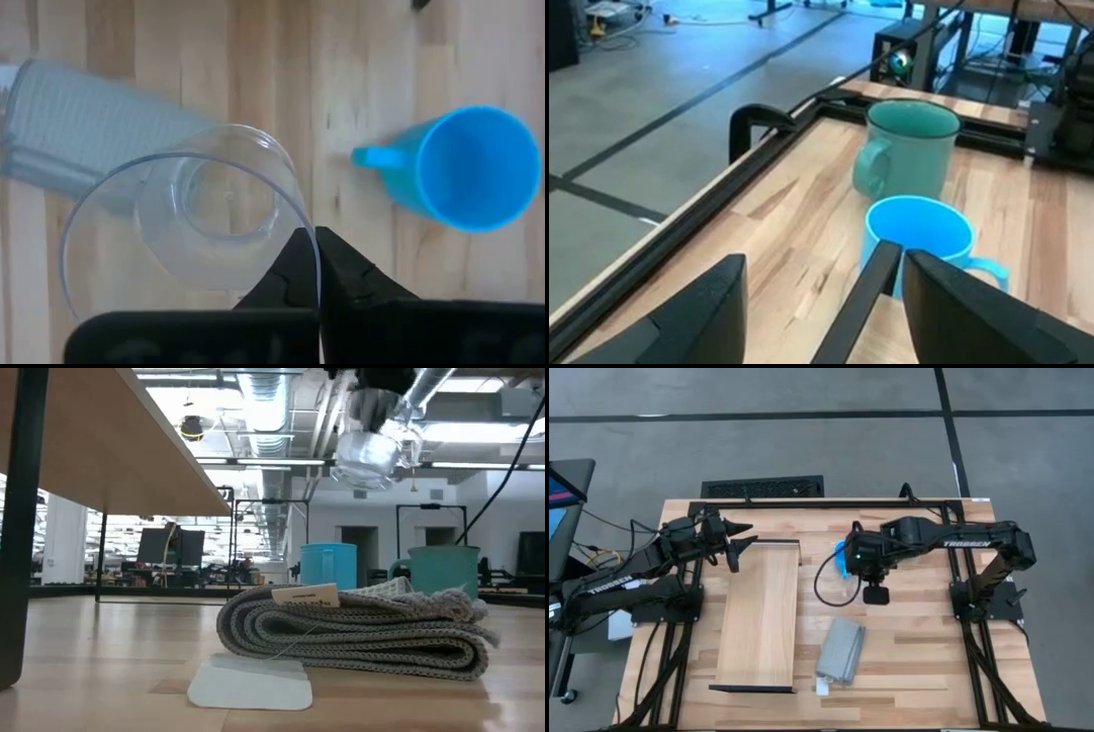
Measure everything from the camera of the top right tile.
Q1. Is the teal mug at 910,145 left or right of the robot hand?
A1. For the teal mug at 910,145, it's right.

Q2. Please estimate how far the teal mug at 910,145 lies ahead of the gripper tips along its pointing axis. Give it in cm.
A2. About 41.8cm.

